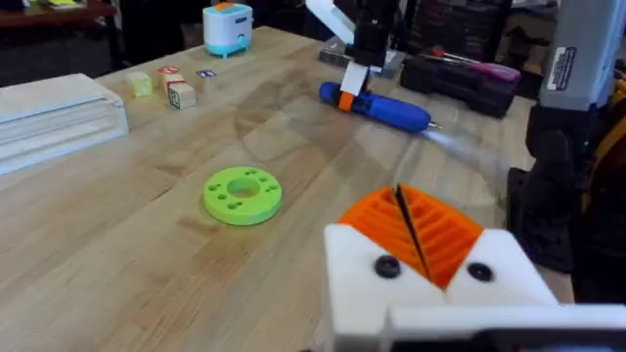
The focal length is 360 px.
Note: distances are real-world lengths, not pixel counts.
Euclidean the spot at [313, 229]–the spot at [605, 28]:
0.356 m.
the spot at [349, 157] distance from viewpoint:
0.532 m.
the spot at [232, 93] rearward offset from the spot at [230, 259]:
0.305 m.
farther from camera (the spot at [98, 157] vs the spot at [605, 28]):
The spot at [98, 157].
